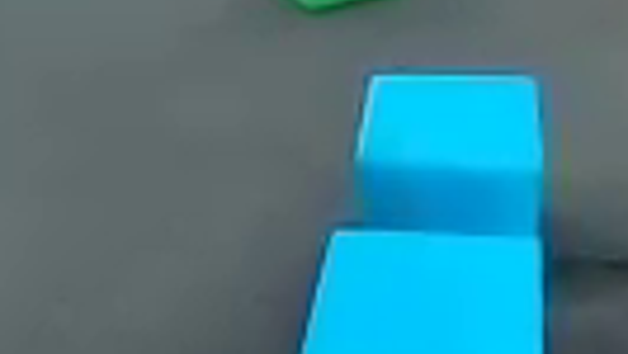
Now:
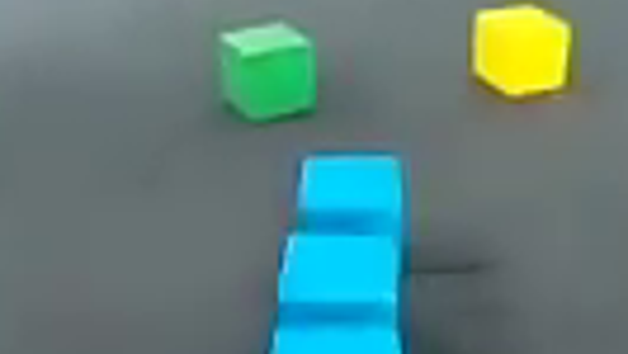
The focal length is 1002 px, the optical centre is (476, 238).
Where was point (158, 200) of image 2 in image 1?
[152, 131]
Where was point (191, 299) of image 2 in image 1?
[177, 313]
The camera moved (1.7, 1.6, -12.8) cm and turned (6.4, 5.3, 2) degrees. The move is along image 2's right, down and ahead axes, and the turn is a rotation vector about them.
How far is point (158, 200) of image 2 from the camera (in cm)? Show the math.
Same point in image 1: (152, 131)
Lens distortion: too large to triangulate
Depth by eye ≈ 34.5 cm
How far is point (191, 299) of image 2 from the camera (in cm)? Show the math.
Same point in image 1: (177, 313)
Lens distortion: too large to triangulate
Depth by eye ≈ 29.5 cm
